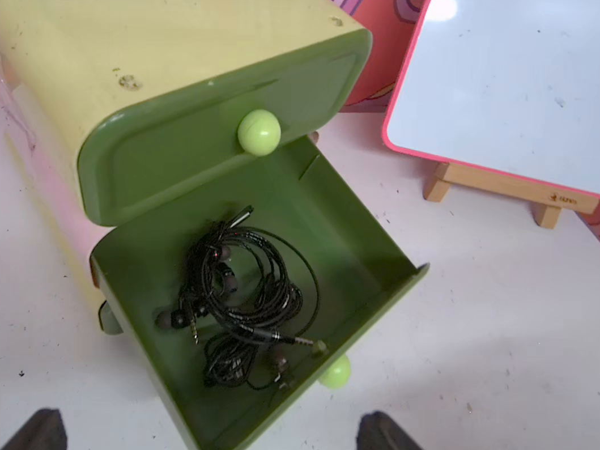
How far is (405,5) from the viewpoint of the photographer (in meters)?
0.535

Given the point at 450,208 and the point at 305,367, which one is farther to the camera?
the point at 450,208

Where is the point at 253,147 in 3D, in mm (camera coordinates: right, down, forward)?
(-27, -40, 207)

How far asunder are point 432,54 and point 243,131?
32.5 cm

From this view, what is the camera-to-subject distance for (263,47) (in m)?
0.190

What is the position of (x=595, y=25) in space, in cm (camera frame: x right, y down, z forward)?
(30.0, -19.8, 47.1)

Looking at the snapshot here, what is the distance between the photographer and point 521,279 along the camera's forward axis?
1.651 ft

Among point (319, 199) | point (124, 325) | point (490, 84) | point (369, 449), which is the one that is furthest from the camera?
point (490, 84)

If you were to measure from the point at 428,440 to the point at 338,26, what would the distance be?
12.43 inches

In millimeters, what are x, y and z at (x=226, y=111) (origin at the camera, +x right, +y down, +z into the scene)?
(-38, -54, 188)

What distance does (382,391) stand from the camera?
0.363 meters

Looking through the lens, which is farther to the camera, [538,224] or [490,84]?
[538,224]

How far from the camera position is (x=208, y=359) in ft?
0.782

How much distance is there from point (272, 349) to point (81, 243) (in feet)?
0.448

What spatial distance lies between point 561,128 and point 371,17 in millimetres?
253

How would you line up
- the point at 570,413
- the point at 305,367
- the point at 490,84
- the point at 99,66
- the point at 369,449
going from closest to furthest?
1. the point at 369,449
2. the point at 99,66
3. the point at 305,367
4. the point at 570,413
5. the point at 490,84

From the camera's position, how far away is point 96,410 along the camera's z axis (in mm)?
266

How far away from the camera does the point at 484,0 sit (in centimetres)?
44.1

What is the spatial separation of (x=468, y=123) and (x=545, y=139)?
93 millimetres

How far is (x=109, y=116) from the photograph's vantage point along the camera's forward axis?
137mm

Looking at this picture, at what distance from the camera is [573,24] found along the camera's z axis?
0.467 m

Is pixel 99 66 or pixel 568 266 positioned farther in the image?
pixel 568 266

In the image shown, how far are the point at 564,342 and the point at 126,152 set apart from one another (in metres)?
0.488
